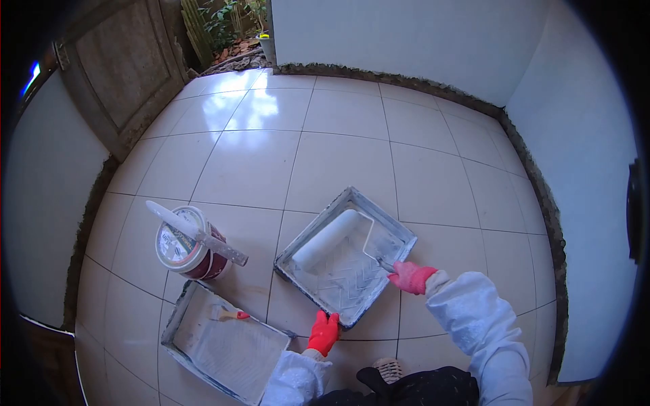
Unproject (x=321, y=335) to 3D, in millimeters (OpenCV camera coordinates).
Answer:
(-5, 281, 415)

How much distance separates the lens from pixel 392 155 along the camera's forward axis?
84.2 centimetres

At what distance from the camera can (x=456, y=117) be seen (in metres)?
1.062

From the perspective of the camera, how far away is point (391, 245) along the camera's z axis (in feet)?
2.148

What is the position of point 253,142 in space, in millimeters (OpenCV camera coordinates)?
(-311, -306, 854)

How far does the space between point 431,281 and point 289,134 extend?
789 millimetres

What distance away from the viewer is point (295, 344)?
1.682ft

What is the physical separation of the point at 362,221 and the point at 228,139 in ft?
2.312

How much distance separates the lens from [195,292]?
542 mm

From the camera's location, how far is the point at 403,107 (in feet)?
3.384

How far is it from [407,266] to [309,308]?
312mm

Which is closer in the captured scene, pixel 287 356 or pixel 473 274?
pixel 473 274

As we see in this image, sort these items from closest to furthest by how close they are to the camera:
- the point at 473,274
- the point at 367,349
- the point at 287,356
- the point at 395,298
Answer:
1. the point at 473,274
2. the point at 287,356
3. the point at 367,349
4. the point at 395,298

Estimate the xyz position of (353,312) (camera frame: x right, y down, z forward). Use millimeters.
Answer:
(82, 278, 526)

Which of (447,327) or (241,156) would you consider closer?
(447,327)

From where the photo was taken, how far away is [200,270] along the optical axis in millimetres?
459

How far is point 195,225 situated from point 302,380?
434 mm

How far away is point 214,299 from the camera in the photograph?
0.540 m

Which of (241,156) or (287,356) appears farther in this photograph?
(241,156)

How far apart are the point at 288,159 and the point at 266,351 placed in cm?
68.3

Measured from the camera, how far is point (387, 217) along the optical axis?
2.129 feet

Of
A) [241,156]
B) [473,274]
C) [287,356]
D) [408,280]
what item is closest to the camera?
[473,274]

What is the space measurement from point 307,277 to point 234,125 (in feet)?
8.678
